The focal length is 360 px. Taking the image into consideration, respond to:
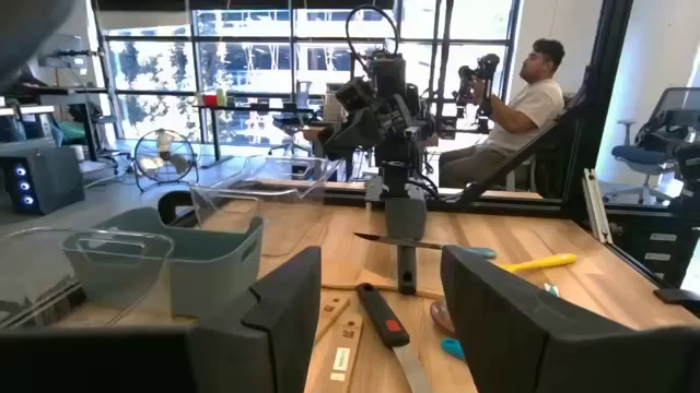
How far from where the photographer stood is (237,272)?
0.399m

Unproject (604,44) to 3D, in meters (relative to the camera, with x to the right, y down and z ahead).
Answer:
(0.453, -0.281, 0.629)

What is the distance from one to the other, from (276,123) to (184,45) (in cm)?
148.8

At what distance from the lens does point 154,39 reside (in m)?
4.231

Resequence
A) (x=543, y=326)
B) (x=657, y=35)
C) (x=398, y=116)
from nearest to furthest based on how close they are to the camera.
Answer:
(x=543, y=326) → (x=398, y=116) → (x=657, y=35)

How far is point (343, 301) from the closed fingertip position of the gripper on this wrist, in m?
0.330

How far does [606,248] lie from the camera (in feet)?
1.967

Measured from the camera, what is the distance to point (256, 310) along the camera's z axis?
0.065 metres

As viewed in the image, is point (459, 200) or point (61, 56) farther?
point (61, 56)

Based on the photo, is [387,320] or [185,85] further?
[185,85]

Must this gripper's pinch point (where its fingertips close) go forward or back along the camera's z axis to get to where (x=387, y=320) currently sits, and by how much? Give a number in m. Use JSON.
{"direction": "forward", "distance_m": 0.262}

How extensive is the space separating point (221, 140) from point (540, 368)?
476.2 centimetres

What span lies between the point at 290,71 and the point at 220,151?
1331 mm

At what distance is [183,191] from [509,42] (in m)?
4.182

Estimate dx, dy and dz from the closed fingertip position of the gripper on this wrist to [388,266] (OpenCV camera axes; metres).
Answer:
(0.044, 0.079, 0.414)

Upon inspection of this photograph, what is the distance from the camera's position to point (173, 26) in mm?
4188

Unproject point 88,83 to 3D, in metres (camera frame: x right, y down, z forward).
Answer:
(-2.894, -1.282, 3.840)

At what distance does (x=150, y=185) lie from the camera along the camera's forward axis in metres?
3.683

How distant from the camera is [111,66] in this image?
4319 mm

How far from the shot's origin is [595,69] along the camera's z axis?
2.116ft

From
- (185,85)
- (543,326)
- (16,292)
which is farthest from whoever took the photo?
(185,85)

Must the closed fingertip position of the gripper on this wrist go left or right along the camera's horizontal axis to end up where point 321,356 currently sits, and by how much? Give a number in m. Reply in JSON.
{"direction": "left", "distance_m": 0.041}

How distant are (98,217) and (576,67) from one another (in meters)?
4.652

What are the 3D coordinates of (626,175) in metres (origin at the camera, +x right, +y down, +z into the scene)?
(2.739, -0.250, 3.504)

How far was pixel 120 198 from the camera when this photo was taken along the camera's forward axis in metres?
3.329

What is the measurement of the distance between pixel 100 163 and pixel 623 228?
4.454 m
